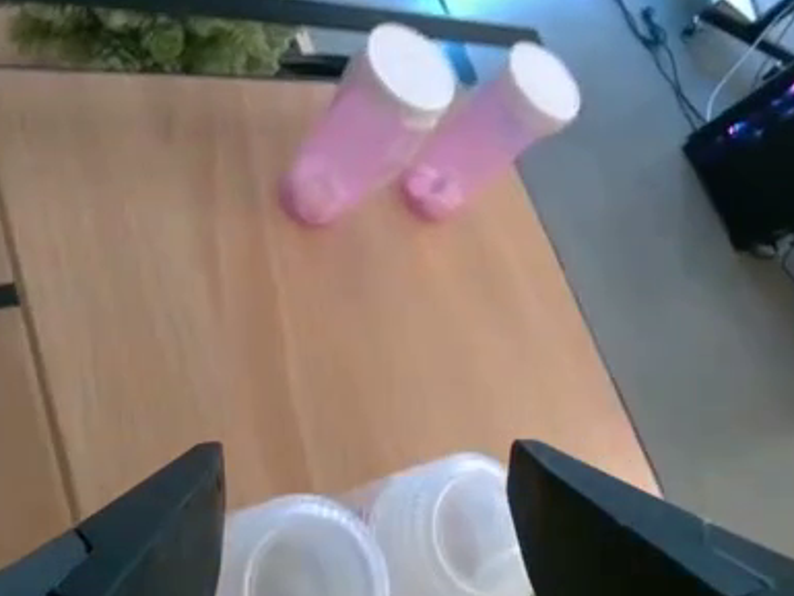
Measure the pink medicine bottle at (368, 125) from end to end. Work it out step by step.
Real size: about 6.4 cm
Edge pixels: (300, 220), (430, 41)
Size in pixels = sqrt((430 - 300)^2 + (220 - 41)^2) = 221 px
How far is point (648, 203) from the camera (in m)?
2.099
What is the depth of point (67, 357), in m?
0.164
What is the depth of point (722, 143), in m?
2.289
